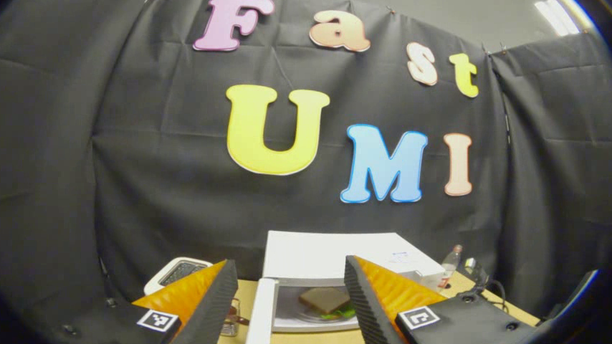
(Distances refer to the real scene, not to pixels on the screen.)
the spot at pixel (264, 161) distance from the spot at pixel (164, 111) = 39.5 cm
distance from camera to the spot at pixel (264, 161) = 71.8 cm
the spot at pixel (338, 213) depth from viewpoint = 79.9 cm
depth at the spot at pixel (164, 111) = 63.4 cm
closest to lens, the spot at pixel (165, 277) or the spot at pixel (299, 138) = The spot at pixel (165, 277)
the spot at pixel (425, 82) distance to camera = 83.2 cm
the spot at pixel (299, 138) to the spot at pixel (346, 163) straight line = 19.5 cm
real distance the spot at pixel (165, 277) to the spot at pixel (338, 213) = 60.0 cm
